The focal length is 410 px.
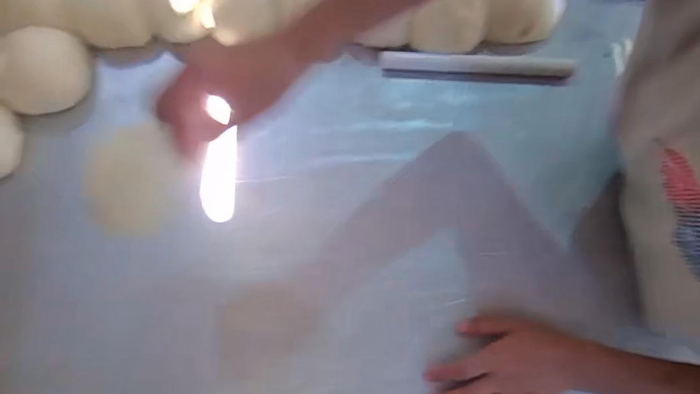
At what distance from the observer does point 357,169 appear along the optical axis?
0.543 metres

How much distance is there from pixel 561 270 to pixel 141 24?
2.097 ft

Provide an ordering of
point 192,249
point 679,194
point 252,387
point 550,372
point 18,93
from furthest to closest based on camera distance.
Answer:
point 18,93, point 192,249, point 252,387, point 550,372, point 679,194

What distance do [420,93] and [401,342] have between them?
0.325 m

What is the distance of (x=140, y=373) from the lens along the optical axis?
461mm

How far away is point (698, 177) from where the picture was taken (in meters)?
0.239

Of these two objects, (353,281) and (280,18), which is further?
(280,18)

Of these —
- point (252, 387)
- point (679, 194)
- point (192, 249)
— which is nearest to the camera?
point (679, 194)

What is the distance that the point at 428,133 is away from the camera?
54.3 centimetres

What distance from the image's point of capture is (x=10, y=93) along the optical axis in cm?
57.3

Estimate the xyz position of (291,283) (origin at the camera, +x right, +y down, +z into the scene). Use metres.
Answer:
(-0.070, 0.104, 0.497)

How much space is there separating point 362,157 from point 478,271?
20.5cm

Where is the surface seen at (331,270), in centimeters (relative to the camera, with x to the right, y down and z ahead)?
(-2.2, 8.9, 50.2)

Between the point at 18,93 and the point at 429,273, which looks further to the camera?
the point at 18,93

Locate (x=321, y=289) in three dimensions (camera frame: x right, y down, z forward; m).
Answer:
(-0.034, 0.111, 0.495)

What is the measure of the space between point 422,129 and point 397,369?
0.299 m

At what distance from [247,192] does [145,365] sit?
0.749ft

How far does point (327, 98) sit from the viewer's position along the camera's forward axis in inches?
22.70

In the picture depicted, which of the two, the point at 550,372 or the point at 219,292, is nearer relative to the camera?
the point at 550,372

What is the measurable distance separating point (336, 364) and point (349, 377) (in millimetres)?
20

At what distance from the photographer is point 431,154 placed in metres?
0.540

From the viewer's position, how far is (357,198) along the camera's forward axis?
53.1 centimetres

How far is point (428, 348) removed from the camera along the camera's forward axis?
46.6 cm
